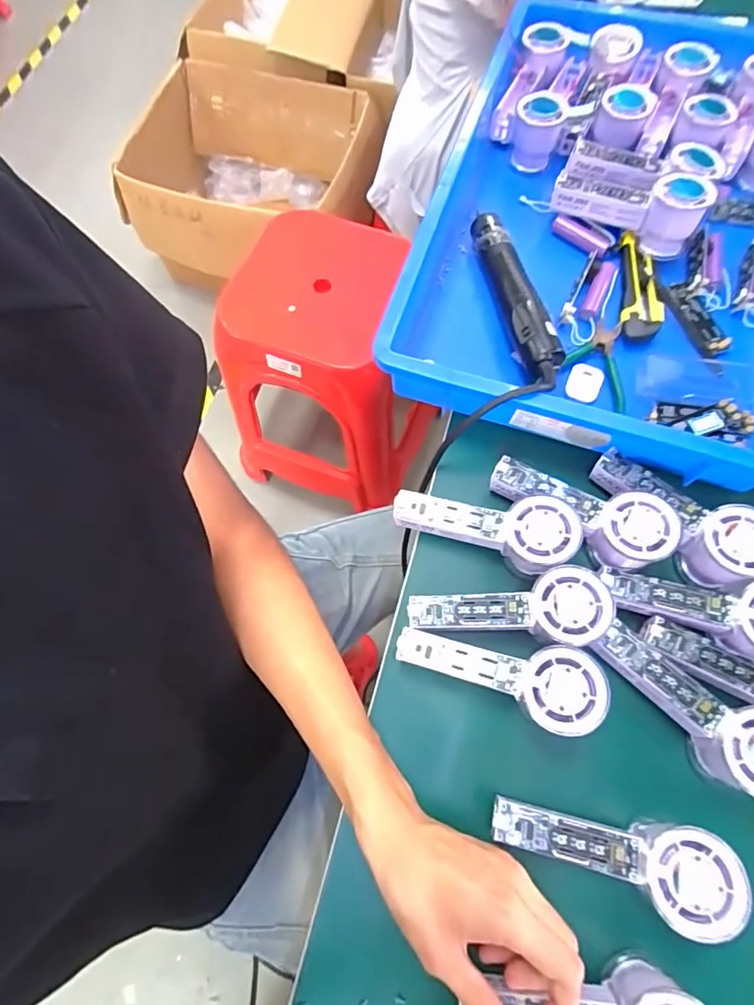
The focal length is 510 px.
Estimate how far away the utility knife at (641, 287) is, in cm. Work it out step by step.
Edges: (635, 234), (636, 342)
Physical size parallel to the image plane ≈ 11.0 cm
Size in the image = sqrt((636 - 635)^2 + (342 - 234)^2) = 108 px
Depth = focal length * physical size / size in the image = 510 * 11.0 / 108 = 51.9 cm
